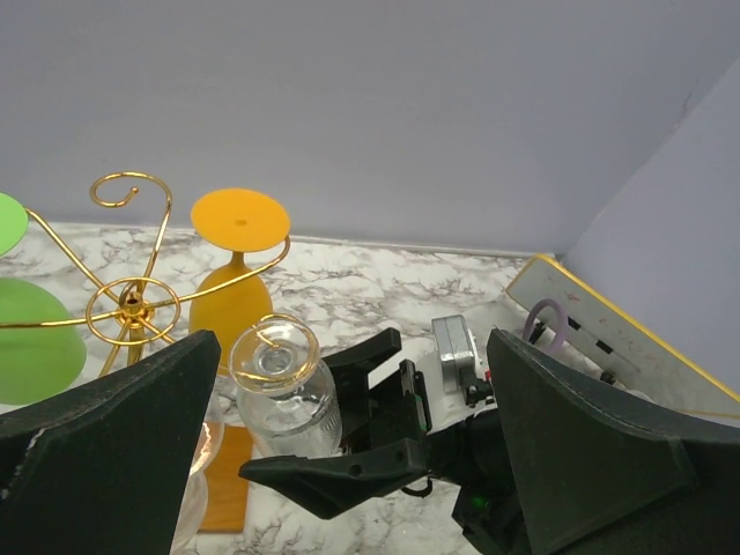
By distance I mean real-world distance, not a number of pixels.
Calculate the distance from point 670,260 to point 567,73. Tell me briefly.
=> Just about 428 millimetres.
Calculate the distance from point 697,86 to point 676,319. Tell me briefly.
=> Just about 425 millimetres.
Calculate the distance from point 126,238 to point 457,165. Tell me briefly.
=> Just about 579 millimetres.
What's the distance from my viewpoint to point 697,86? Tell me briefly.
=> Looks like 794 millimetres.
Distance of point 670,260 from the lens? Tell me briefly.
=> Estimated at 875 millimetres.
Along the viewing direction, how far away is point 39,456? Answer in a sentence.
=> The camera is 69 millimetres from point 39,456.
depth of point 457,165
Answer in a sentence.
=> I'd say 819 millimetres.
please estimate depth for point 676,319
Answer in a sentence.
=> The depth is 862 millimetres.
